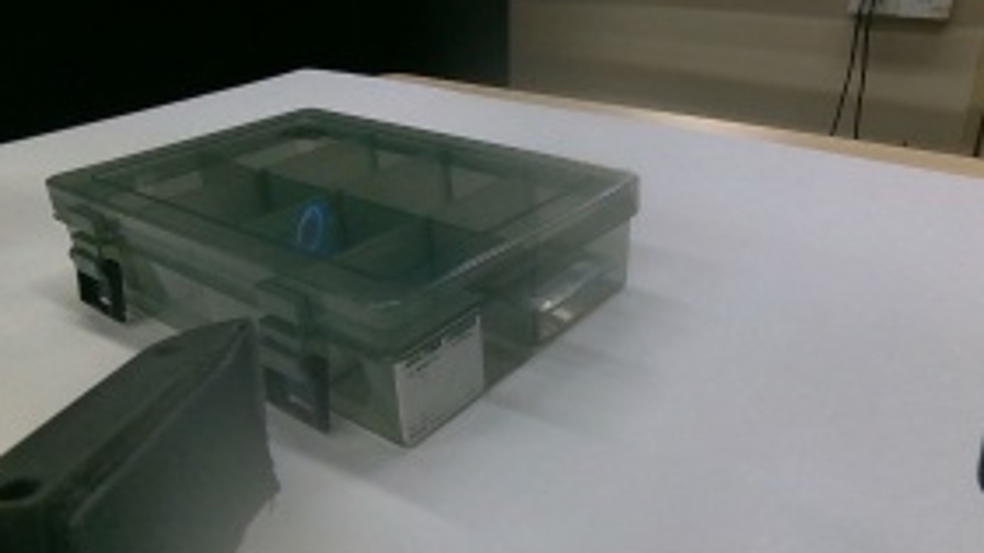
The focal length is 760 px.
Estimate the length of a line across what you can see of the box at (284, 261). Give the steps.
Real size: about 20.5 cm
Opposite edges: (57, 216), (576, 320)
Size in pixels = sqrt((576 - 57)^2 + (320 - 216)^2) = 529 px
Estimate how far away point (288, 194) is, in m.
0.31
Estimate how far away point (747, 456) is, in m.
0.22
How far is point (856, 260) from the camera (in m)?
0.32
